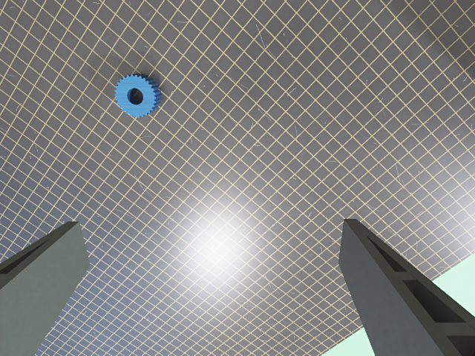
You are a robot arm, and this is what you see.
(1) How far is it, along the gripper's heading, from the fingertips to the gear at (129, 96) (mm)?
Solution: 197
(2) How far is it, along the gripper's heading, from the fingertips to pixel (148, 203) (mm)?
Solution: 208
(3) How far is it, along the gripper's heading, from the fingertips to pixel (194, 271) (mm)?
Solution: 206
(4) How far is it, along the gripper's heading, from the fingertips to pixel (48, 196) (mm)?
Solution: 212
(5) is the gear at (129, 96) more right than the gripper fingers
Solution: no
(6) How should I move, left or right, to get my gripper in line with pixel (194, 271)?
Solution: left
